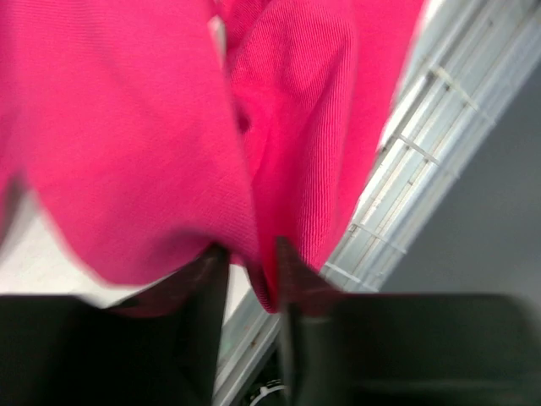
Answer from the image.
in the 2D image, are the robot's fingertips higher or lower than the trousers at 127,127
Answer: lower
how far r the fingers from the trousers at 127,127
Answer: 10.0 cm
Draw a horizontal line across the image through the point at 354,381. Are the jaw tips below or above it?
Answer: above
